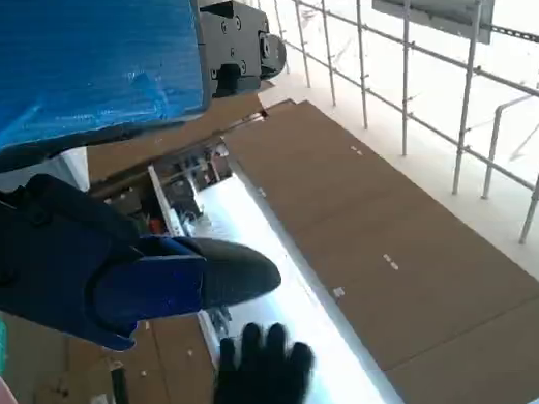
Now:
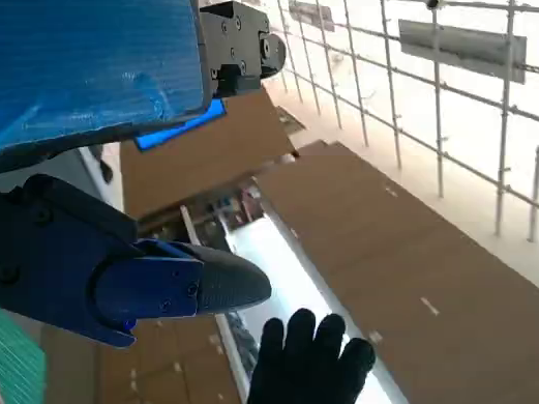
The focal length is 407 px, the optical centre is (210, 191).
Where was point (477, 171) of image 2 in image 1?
[440, 132]
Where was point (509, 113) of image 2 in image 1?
[473, 74]
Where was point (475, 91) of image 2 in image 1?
[442, 51]
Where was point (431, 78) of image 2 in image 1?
[401, 37]
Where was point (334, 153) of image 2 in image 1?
[303, 114]
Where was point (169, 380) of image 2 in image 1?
[138, 338]
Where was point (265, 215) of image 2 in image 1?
[233, 175]
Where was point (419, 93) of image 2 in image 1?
[387, 51]
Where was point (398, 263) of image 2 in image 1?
[362, 221]
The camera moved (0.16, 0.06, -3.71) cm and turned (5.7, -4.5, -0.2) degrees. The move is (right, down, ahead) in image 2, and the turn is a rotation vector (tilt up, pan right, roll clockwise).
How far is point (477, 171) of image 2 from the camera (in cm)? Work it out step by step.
Same point in image 1: (440, 132)
Lens distortion: small
Corrected for the turn = (440, 132) rotated by (-5.7, 4.5, 0.2) degrees = (482, 172)
Disparity in x = 482 - 477 = 5 px, too small to triangulate
Depth: about 316.0 cm
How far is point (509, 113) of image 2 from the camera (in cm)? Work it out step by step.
Same point in image 1: (473, 74)
Lens distortion: small
Corrected for the turn = (473, 74) rotated by (-5.7, 4.5, 0.2) degrees = (514, 113)
Disparity in x = 514 - 509 = 5 px, too small to triangulate
Depth: about 270.5 cm
